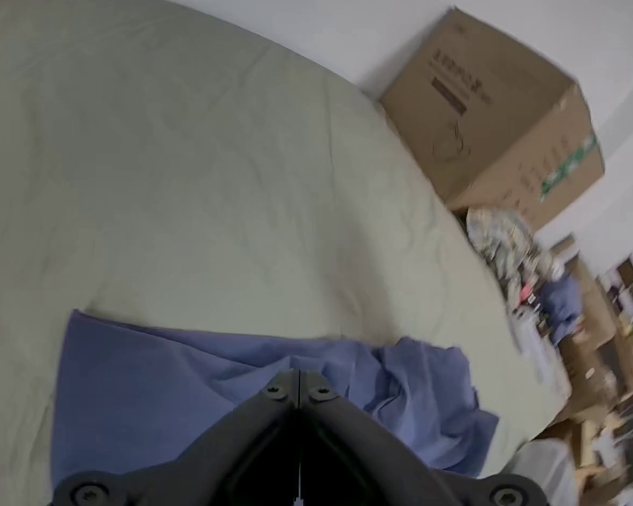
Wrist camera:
[request] Point (67, 217) — depth? Use millimetres. Number only.
[reply] 194
[request] Compare point (413, 105) with point (121, 166): which one is closer to the camera?
[reply] point (121, 166)
[request] Is point (345, 115) located more distant from the camera compared to point (518, 423)? (Y/N)
[reply] Y.
[request] What depth does the camera see point (303, 73) at? Use millimetres. Number only.
[reply] 756
[request] How far does the camera sit from point (497, 200)? Use millimetres. Number only.
[reply] 770
[request] Give me the direct distance from point (345, 115) to point (67, 217). Use millimetres. Number only.
[reply] 671
